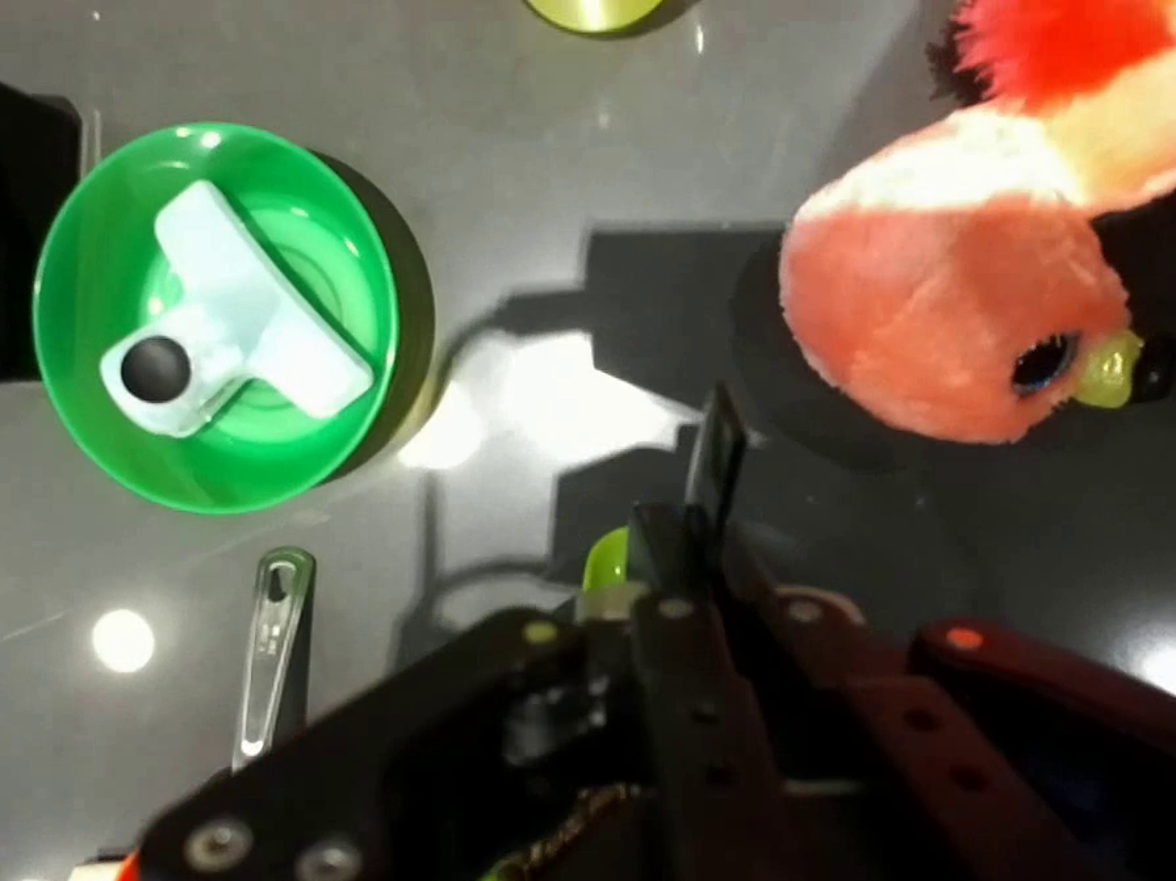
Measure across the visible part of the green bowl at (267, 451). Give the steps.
Actual size ≈ 12.2 cm
Edge pixels: (216, 124), (216, 514)
Size in the image = 514 − 124 = 390 px
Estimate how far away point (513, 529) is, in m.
0.345
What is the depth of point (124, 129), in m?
0.348
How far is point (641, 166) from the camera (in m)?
0.322
